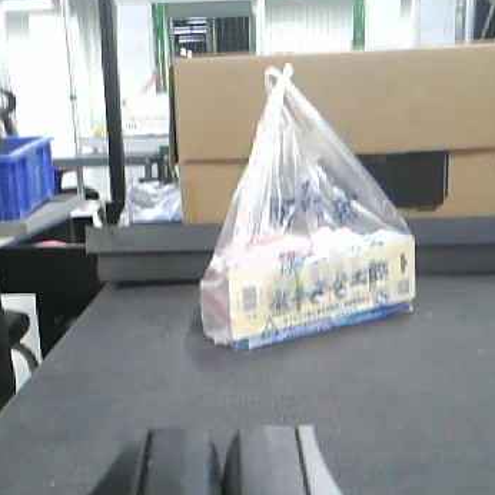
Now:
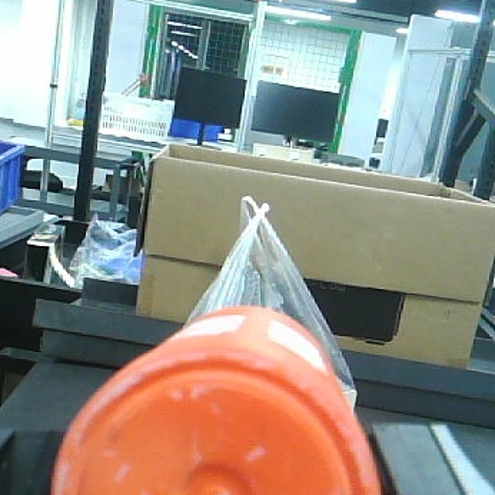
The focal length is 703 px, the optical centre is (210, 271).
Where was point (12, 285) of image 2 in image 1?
[63, 252]
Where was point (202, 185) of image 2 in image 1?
[223, 80]
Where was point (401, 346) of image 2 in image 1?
[454, 208]
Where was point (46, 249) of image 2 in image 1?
[90, 219]
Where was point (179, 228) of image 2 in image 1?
[209, 128]
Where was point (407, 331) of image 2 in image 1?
[457, 190]
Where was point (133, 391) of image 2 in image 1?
moved
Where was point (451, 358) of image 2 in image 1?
out of view
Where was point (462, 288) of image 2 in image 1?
out of view
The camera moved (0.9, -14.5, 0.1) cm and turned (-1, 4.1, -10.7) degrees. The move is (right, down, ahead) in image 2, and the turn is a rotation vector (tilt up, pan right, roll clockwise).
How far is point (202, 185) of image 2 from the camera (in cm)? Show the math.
Same point in image 1: (223, 80)
Lens distortion: small
With the camera's turn undone = (223, 80) rotated by (1, -4.1, 10.7) degrees = (209, 68)
Parallax in y = 68 - 185 = -117 px
Pixels from centre = 68 - 271 = -203 px
Depth = (focal length * move down - pixels from centre * move ahead) / parallax = (703 * (-14.5) - (-203) * 0.1) / (-117) = (-10193.5 - (-20.3)) / (-117) = -10173.2 / (-117) = 87.0 cm
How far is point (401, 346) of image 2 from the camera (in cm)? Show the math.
Same point in image 1: (454, 208)
Lens distortion: small
With the camera's turn undone = (454, 208) rotated by (1, -4.1, 10.7) degrees = (408, 238)
Parallax in y = 238 - 346 = -108 px
Pixels from centre = 238 - 271 = -33 px
Depth = (focal length * move down - pixels from centre * move ahead) / parallax = (703 * (-14.5) - (-33) * 0.1) / (-108) = (-10193.5 - (-3.3)) / (-108) = -10190.2 / (-108) = 94.4 cm
